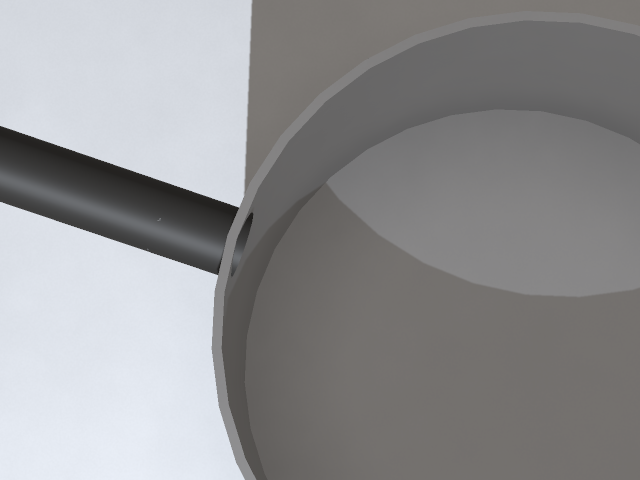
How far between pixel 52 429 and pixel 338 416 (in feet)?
0.331

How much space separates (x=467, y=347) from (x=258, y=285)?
0.077 meters

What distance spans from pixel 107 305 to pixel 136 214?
0.122 meters

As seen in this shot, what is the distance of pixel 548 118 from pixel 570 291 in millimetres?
63

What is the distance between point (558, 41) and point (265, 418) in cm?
17.2

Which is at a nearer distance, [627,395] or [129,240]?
[129,240]

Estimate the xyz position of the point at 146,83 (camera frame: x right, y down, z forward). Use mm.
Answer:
(-63, -57, 765)

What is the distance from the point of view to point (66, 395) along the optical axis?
2.453 ft

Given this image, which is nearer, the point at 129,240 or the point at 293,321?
the point at 129,240

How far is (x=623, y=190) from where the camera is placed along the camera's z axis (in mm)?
755

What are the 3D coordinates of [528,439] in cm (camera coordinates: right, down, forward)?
(7.3, 7.0, 74.1)

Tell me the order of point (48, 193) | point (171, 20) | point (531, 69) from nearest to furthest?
point (48, 193) < point (531, 69) < point (171, 20)

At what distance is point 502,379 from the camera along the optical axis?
0.744 meters

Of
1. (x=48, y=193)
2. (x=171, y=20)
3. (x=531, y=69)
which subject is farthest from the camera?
(x=171, y=20)

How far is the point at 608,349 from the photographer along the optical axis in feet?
2.448

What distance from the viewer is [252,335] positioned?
0.747 metres

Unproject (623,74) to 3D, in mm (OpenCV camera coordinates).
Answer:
(99, -54, 692)

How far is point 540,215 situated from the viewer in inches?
29.67

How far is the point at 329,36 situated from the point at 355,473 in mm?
158

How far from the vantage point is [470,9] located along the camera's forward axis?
0.770 m

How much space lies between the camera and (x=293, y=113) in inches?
30.07

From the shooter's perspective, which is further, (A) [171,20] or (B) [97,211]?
(A) [171,20]

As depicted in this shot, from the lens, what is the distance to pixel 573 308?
2.455 ft
